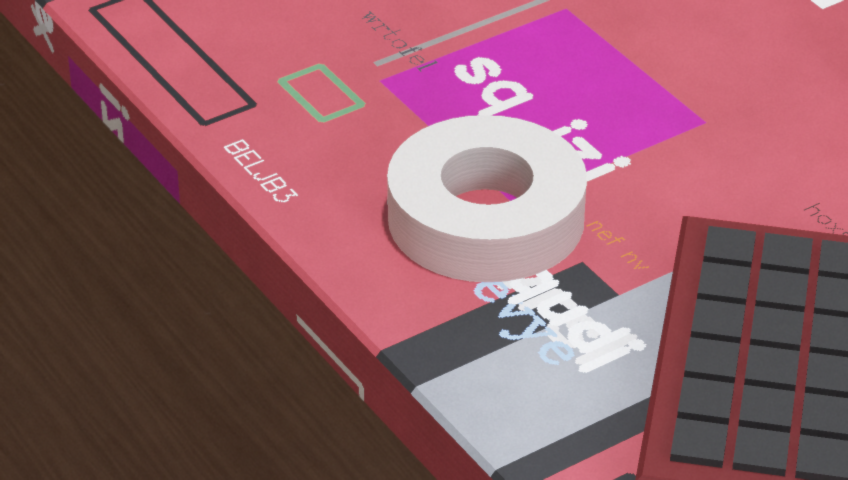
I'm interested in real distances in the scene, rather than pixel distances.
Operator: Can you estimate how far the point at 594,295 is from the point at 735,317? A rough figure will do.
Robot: ~55 millimetres
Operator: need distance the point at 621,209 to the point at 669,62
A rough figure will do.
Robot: Roughly 90 millimetres in a straight line.
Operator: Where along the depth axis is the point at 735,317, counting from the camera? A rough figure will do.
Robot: Around 832 millimetres.
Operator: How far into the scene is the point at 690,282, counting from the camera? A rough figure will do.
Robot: Roughly 849 millimetres from the viewpoint.
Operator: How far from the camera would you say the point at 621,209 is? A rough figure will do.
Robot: Depth: 901 millimetres.
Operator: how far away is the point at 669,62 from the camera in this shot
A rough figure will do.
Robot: About 968 millimetres.
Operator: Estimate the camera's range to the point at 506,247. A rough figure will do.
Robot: It's about 861 millimetres away.
